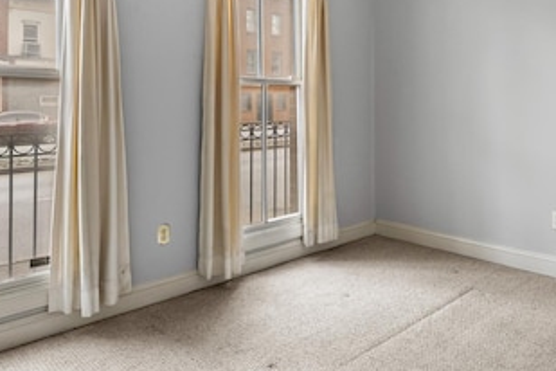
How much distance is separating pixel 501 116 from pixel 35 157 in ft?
9.69

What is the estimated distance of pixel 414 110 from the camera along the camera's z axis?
13.4ft

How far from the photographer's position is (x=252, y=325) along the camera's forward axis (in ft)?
9.45

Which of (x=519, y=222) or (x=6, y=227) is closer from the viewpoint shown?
(x=6, y=227)

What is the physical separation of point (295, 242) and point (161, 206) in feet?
3.92

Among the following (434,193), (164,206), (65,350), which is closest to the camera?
(65,350)

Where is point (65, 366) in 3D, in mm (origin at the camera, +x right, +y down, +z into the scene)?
(-924, 781, 2543)

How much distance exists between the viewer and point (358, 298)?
3192 mm

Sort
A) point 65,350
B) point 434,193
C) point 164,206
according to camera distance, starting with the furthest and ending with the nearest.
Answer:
point 434,193 > point 164,206 > point 65,350

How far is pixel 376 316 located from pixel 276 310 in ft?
1.86

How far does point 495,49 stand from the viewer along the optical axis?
3.47 meters

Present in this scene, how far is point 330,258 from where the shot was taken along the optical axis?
397cm

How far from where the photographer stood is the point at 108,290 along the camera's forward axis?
289cm

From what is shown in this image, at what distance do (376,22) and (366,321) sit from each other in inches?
102

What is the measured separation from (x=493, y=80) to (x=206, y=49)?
2.04m

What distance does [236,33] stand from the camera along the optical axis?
10.7ft

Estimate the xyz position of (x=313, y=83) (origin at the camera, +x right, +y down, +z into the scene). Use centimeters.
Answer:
(28, -78, 381)

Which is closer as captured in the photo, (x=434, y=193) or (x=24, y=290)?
(x=24, y=290)

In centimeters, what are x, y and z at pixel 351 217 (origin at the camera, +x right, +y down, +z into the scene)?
(64, 25, 438)

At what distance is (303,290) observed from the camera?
334 centimetres

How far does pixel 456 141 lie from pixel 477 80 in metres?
0.50

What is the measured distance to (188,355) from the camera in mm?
2579

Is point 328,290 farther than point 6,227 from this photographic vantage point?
Yes
